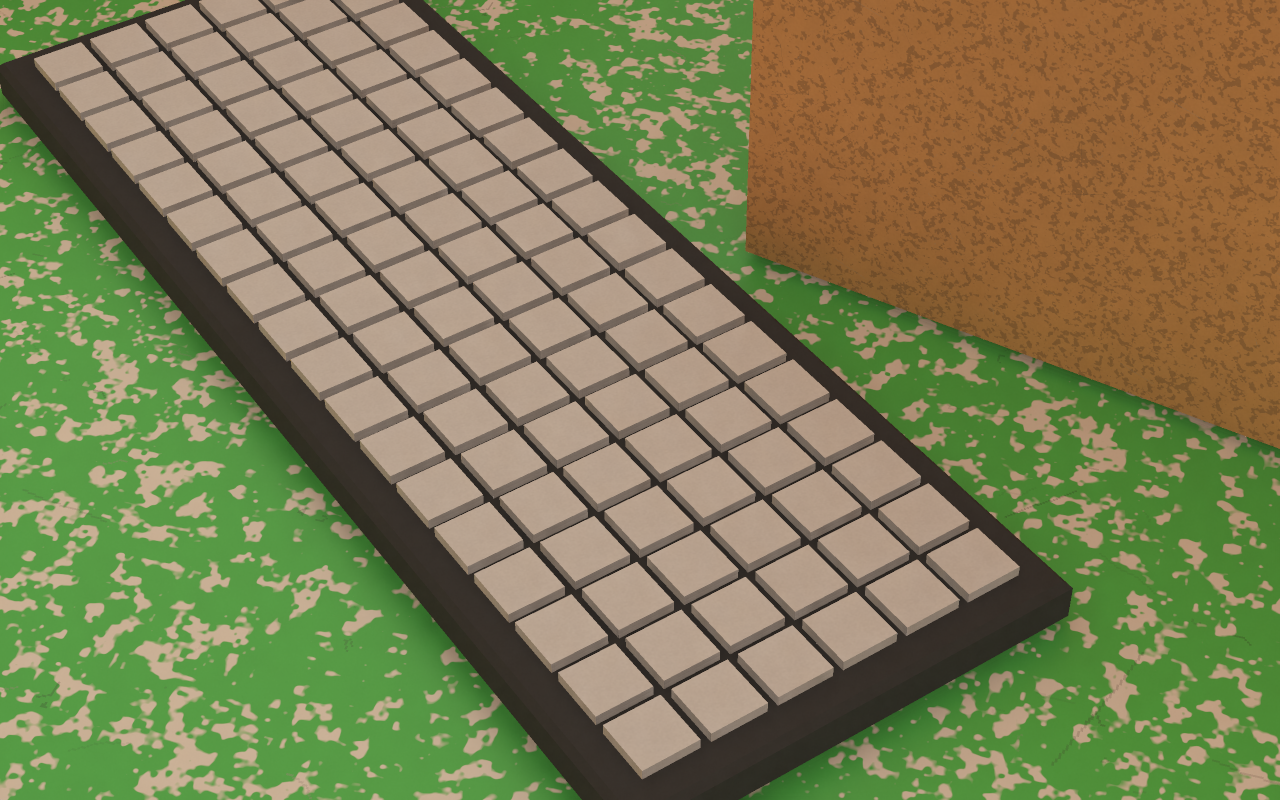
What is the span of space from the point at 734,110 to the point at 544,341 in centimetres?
14.2

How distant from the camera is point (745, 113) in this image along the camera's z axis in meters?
0.739

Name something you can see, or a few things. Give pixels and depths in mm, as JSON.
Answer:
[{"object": "keyboard", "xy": [534, 392], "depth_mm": 619}]

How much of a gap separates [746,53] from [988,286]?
158mm

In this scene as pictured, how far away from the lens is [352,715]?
56.1 centimetres

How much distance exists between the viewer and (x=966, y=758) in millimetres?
550

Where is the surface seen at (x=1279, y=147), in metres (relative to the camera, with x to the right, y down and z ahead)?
(0.154, -0.061, 0.566)

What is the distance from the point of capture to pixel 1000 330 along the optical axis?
65.0 cm

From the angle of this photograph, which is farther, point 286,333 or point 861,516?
point 286,333

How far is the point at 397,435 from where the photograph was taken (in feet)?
1.992

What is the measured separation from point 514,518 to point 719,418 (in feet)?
0.205

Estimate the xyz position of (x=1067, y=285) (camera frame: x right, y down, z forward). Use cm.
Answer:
(11.4, -3.1, 62.7)

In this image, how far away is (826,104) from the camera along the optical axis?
2.081 feet

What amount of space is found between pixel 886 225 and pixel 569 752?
0.626 ft

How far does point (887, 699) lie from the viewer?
1.811 feet

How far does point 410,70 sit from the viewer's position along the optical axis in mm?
731

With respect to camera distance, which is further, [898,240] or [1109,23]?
[898,240]

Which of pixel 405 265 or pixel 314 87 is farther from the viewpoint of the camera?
pixel 314 87
